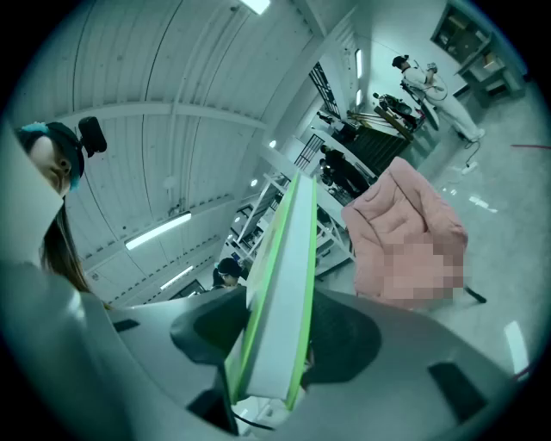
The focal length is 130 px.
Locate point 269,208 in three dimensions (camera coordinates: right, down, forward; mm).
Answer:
(-149, -331, 2827)

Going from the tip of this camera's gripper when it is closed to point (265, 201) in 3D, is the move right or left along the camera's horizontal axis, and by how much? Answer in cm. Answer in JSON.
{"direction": "left", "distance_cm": 20.6}

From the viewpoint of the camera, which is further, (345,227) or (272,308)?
(345,227)

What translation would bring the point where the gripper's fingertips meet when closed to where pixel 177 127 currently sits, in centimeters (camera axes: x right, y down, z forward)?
(-119.7, -121.4, 103.9)

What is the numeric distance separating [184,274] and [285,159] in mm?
4637

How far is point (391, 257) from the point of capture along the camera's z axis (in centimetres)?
67.5

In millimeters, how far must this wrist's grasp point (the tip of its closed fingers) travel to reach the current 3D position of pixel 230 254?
5882

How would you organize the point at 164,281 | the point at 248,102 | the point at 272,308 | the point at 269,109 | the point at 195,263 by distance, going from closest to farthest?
the point at 272,308 → the point at 248,102 → the point at 269,109 → the point at 164,281 → the point at 195,263

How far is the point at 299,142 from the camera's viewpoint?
5.325 m

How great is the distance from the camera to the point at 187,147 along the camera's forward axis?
1.458 meters

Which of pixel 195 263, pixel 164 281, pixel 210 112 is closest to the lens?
pixel 210 112

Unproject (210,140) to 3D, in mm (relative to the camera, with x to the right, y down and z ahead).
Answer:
(-1018, -1267, 1683)

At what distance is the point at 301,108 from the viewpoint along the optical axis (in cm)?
373.3

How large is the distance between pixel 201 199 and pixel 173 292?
14.036 ft

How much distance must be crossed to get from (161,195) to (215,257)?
4096mm

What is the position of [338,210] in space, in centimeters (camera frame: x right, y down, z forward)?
(105.2, -21.4, 208.3)

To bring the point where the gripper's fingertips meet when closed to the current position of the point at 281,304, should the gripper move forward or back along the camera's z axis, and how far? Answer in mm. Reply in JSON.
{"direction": "back", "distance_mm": 34}

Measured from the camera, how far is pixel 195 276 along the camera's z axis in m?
4.646

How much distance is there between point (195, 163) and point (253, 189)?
126.65 inches

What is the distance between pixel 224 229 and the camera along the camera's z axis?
4152 millimetres

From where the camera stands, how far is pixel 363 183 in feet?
8.307

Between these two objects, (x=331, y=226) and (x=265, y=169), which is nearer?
(x=331, y=226)

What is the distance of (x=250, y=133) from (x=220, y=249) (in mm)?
4124

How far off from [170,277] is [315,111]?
808.1 cm

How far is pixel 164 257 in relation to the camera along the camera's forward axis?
2.655m

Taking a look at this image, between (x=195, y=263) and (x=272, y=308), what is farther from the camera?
(x=195, y=263)

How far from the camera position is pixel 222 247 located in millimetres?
4785
